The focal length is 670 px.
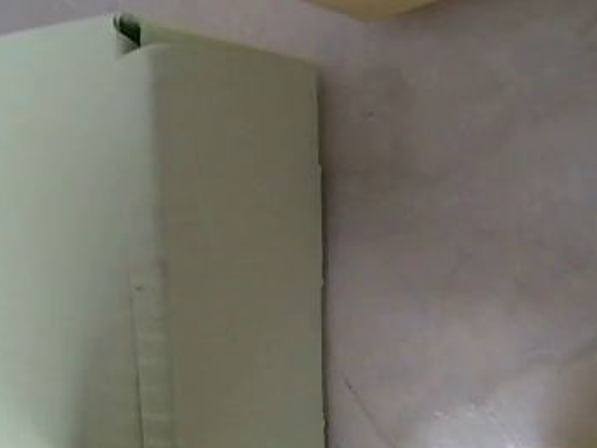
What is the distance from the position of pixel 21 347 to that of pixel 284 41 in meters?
0.067

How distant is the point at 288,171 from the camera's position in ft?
0.352

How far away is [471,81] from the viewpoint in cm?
10.2

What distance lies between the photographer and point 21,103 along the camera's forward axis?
3.76 inches

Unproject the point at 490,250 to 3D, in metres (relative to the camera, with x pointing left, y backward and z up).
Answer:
(-0.029, -0.104, -0.004)

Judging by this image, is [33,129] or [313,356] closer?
[33,129]

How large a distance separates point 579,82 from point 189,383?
0.220 ft

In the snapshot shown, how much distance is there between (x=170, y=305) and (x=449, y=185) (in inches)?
1.85

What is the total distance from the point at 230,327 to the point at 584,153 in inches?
2.17

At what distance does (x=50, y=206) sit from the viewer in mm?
95

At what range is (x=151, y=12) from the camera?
0.131 m

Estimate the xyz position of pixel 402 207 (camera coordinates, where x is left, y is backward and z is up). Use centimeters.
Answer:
(-1.7, -11.0, 0.3)

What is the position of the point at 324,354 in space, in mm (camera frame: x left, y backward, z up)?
(-4, -121, -24)

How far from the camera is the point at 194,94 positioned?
0.089 m

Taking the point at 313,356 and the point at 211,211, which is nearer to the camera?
the point at 211,211

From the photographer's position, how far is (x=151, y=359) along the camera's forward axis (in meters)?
0.089

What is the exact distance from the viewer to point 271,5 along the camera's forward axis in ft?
0.385

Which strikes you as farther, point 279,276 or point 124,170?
point 279,276

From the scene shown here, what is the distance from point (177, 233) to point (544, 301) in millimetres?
54

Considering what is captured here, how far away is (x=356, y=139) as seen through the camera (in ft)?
0.369
